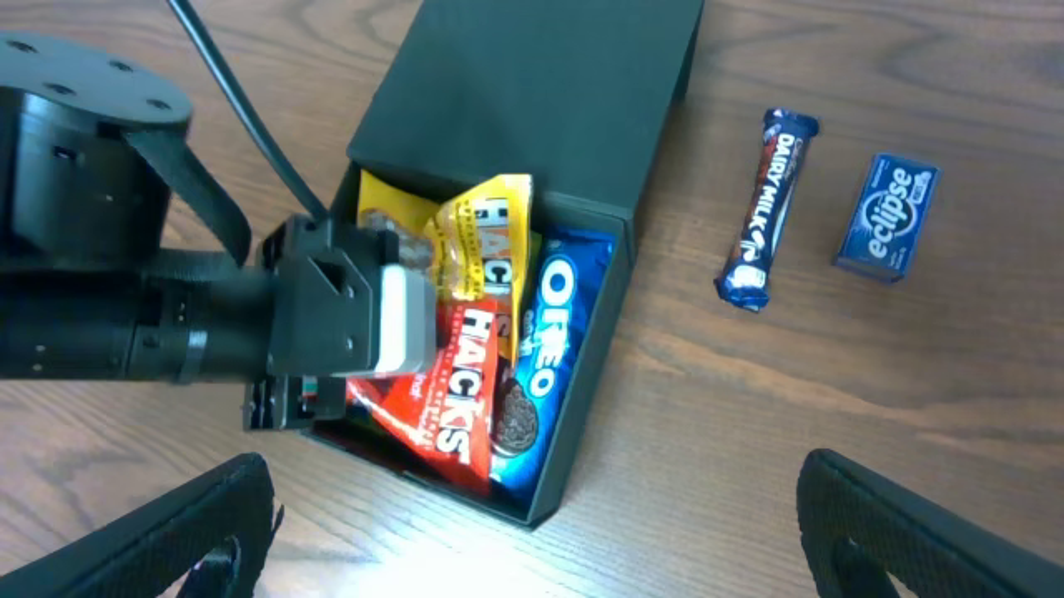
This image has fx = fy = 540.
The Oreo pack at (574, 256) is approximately 1.3 inches in width.
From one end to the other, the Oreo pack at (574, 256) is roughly 6.5 inches.
